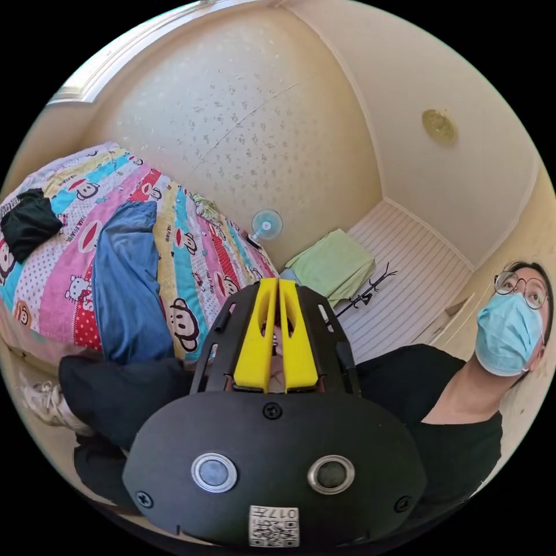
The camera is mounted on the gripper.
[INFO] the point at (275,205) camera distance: 1.81 meters
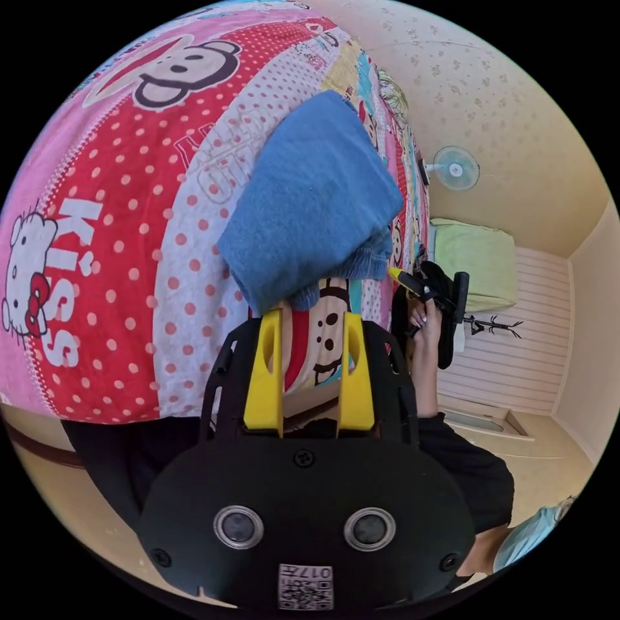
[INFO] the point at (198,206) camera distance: 0.10 meters
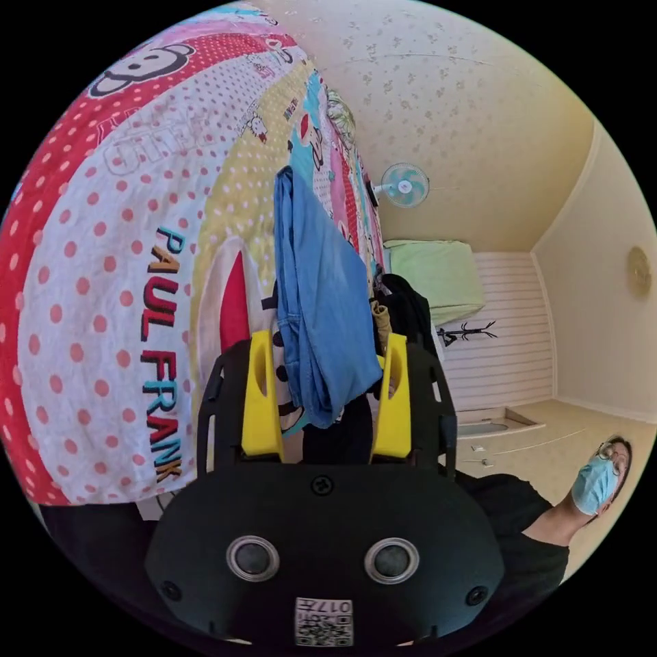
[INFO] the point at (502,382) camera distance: 1.78 meters
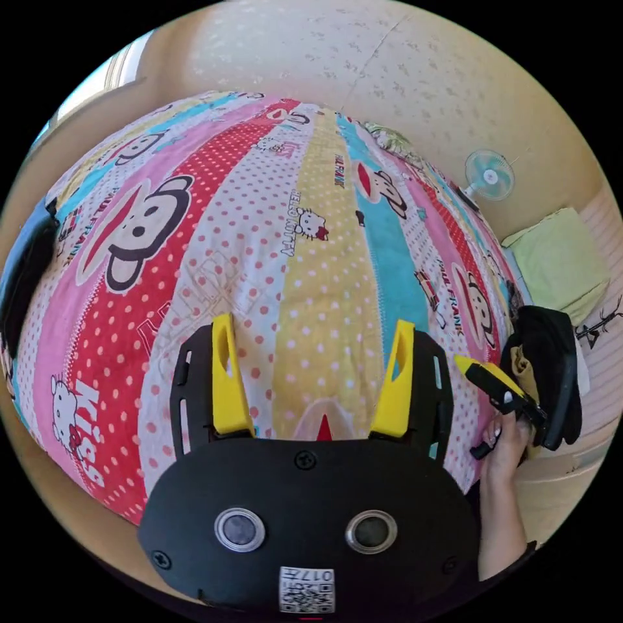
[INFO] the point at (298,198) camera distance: 0.22 meters
